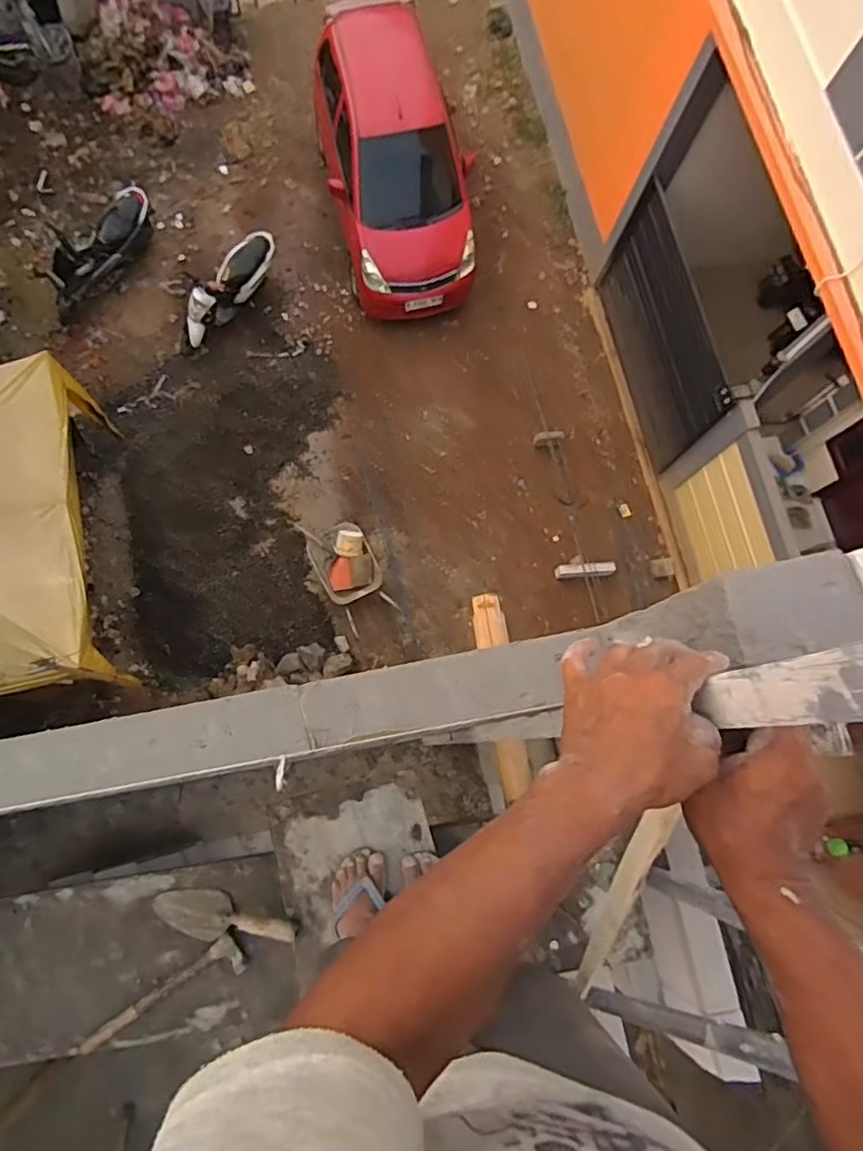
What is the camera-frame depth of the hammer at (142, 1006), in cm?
118.8
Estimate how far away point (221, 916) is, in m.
1.167
